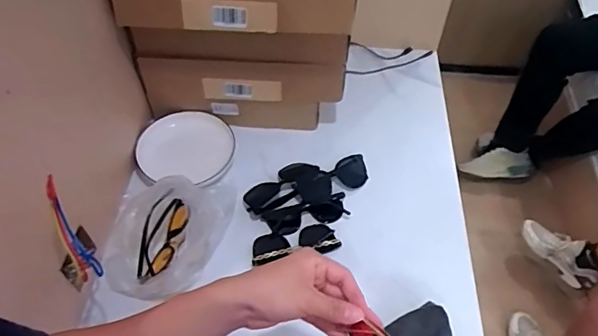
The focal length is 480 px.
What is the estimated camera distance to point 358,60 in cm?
103.7

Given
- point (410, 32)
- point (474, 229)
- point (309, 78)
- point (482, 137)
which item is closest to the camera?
point (309, 78)

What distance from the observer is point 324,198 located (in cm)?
81.6

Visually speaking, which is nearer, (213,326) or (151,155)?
(213,326)

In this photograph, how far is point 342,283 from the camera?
1.605ft

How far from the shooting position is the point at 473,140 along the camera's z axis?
2062 mm

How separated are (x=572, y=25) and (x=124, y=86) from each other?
64.24 inches

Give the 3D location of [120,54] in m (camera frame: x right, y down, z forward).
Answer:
(-0.285, -0.181, 0.764)

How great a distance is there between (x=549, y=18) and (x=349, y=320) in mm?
2045

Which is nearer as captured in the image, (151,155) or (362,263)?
(362,263)

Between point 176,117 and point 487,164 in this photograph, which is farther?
point 487,164

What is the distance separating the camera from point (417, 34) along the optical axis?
1.02m

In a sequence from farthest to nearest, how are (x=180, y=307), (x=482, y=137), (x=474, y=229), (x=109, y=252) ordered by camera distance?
1. (x=482, y=137)
2. (x=474, y=229)
3. (x=109, y=252)
4. (x=180, y=307)

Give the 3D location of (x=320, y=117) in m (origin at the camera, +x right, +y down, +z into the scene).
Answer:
(0.043, -0.099, 0.935)

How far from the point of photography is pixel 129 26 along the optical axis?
2.362 feet

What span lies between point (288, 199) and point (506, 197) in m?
1.39

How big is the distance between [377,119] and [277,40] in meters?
0.29

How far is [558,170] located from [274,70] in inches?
56.29

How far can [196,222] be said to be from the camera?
726mm

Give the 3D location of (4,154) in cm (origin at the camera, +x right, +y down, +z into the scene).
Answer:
(-35.3, -1.6, 57.4)

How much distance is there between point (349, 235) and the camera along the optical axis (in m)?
0.79

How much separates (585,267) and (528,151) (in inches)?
20.08

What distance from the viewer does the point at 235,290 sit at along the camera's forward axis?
1.524ft
